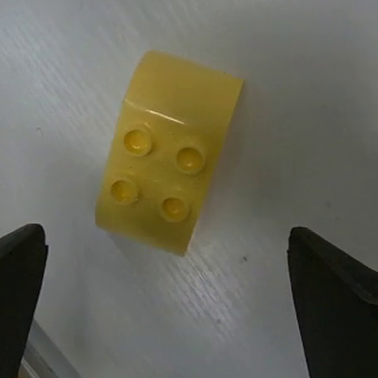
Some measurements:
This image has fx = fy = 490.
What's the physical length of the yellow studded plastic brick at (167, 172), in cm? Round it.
6 centimetres

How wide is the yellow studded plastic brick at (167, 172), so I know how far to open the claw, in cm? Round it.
3 centimetres

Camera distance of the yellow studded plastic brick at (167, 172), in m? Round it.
0.14 metres

